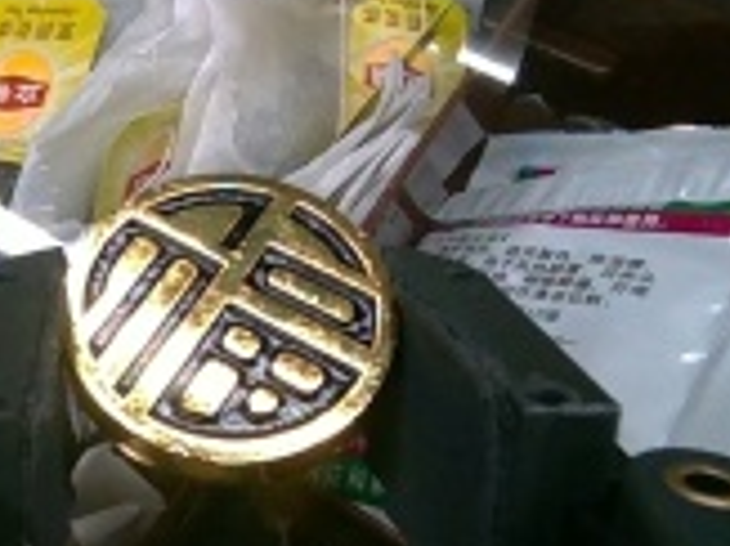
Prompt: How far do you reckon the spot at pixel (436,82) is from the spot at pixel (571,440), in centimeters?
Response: About 9.5 centimeters.

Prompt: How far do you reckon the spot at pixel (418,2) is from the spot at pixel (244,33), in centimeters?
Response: About 3.4 centimeters.

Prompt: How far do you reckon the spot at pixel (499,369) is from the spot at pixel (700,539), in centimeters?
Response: About 1.8 centimeters.

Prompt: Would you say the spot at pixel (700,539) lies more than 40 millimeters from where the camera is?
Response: yes

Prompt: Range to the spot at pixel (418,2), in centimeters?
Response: Roughly 17.5 centimeters.

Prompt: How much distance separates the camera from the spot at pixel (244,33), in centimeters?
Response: The depth is 15.8 centimeters.

